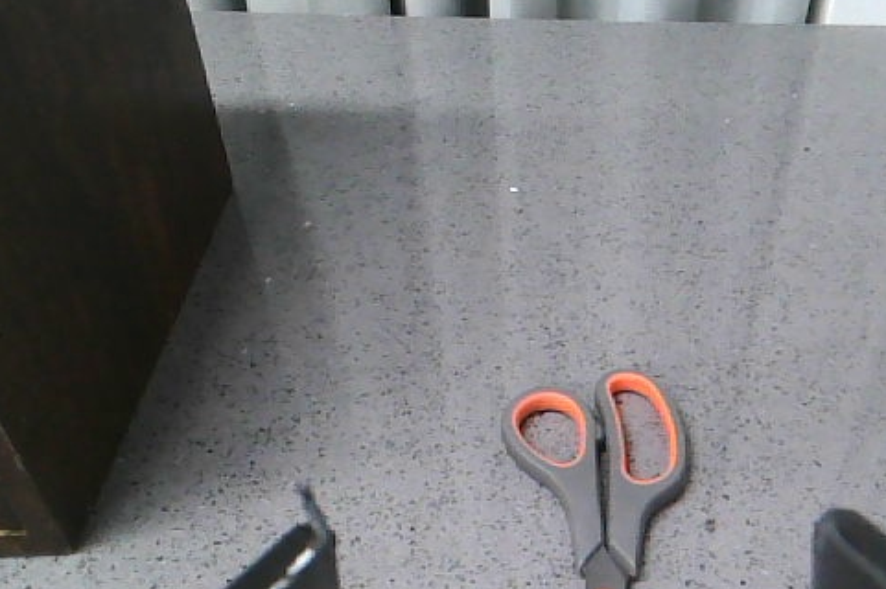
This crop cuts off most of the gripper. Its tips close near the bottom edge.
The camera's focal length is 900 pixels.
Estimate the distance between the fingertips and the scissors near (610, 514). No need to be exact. Distance from the fingertips to the scissors near (610, 514): 23 centimeters.
